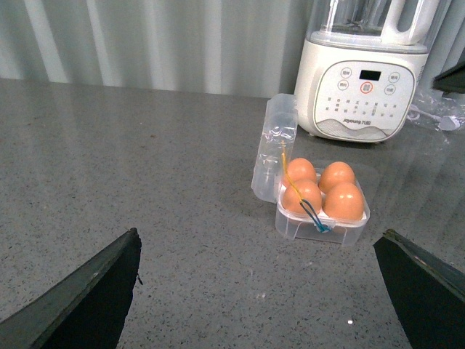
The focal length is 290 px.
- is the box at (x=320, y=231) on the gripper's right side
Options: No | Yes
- Yes
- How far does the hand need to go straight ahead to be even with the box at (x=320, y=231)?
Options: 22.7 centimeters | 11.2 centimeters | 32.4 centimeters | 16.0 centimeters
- 16.0 centimeters
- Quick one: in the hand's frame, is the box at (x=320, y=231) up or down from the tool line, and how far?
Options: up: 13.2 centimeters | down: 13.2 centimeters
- down: 13.2 centimeters
